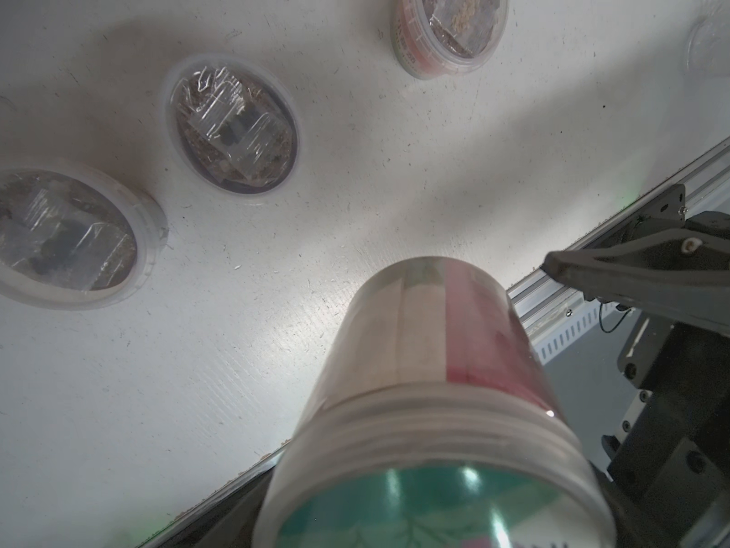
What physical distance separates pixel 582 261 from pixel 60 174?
0.775 ft

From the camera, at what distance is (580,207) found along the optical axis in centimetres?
34.2

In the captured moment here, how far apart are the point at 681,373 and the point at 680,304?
0.060m

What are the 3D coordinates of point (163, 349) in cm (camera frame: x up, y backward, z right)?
(-5.7, -26.8, -15.4)

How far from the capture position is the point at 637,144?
1.115 ft

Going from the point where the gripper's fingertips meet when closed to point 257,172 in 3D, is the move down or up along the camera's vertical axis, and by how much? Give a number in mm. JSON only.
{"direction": "up", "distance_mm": 111}

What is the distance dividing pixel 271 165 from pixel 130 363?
0.614 feet

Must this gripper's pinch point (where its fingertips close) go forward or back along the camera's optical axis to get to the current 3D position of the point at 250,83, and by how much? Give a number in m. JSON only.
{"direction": "forward", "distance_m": 0.097}

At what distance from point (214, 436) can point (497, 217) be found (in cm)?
34.0

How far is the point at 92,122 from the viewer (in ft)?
0.737

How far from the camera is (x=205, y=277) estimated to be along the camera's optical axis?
26.3 cm

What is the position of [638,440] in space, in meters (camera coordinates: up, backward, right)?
(-0.074, -0.122, 0.129)

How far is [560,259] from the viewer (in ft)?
0.320

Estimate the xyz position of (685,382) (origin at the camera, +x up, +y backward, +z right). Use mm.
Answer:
(-44, -110, 139)

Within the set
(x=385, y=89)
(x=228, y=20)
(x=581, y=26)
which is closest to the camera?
(x=228, y=20)

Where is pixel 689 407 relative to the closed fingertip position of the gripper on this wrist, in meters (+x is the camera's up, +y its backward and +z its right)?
(0.003, -0.015, 0.120)

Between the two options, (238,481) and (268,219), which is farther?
(238,481)

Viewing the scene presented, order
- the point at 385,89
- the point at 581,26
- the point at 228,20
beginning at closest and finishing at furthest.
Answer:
the point at 228,20, the point at 385,89, the point at 581,26

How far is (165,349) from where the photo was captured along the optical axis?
26.9 cm

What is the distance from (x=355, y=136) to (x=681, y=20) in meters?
0.406

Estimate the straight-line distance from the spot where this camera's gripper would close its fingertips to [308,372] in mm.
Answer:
228

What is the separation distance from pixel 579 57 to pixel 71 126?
1.366 ft

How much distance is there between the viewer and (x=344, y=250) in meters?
0.284

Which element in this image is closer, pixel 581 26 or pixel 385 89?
pixel 385 89

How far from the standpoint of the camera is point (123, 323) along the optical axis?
257 mm

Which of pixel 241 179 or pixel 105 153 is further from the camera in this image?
pixel 105 153

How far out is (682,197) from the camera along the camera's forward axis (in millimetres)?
366
